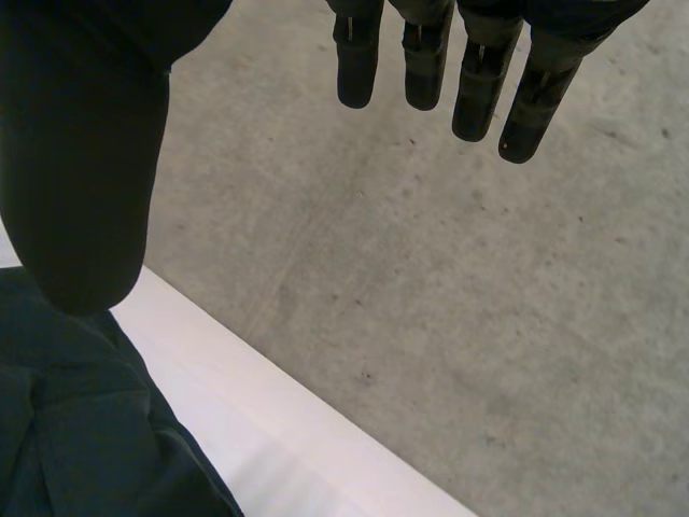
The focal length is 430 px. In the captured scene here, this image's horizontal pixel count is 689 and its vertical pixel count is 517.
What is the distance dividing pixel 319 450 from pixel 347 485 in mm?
57

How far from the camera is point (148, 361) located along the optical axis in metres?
0.57

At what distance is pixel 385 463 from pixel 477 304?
0.27 m

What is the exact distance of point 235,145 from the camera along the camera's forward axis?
727mm

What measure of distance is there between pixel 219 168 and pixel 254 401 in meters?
0.39

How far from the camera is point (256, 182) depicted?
2.352 ft

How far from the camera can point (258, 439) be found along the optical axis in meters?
0.54

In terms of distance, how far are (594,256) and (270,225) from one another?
19.20 inches

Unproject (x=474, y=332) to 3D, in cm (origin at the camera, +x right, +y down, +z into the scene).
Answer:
(19.7, 11.4, 62.4)

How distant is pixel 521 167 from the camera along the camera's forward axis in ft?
1.98

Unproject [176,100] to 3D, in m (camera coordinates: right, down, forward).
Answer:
(-0.296, -0.277, 0.758)

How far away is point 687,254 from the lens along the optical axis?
0.55m

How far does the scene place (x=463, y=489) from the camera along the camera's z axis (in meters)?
0.63

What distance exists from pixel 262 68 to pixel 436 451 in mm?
676

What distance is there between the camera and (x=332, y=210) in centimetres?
68.2

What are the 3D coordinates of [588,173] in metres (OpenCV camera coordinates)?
(0.342, -0.112, 0.582)

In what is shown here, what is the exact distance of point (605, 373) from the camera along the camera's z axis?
1.895 ft

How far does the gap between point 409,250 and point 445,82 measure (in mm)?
257
